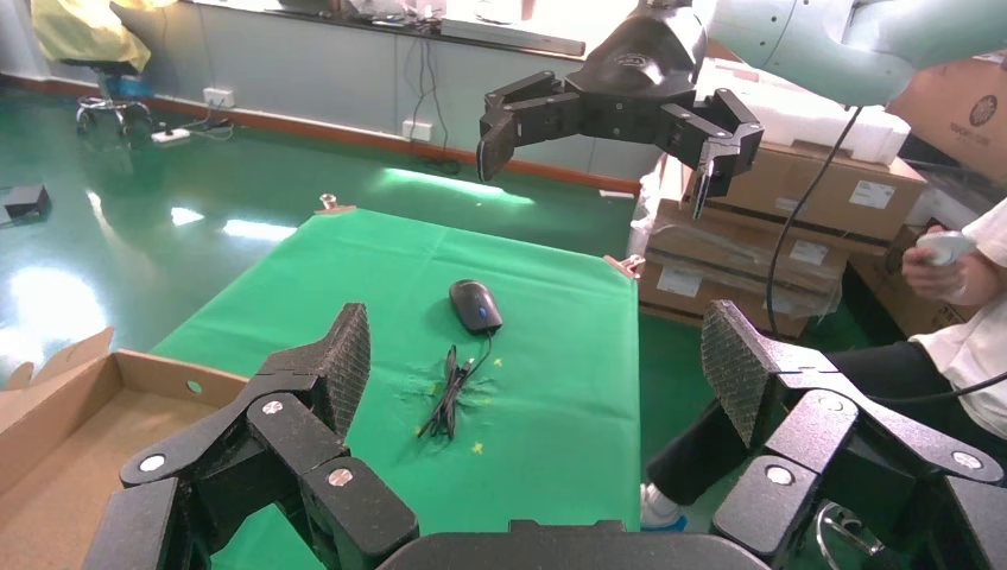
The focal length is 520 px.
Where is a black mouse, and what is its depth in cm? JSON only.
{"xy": [473, 299], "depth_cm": 73.9}
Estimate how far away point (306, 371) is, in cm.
11.8
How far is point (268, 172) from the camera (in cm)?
270.4
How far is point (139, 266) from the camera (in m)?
1.939
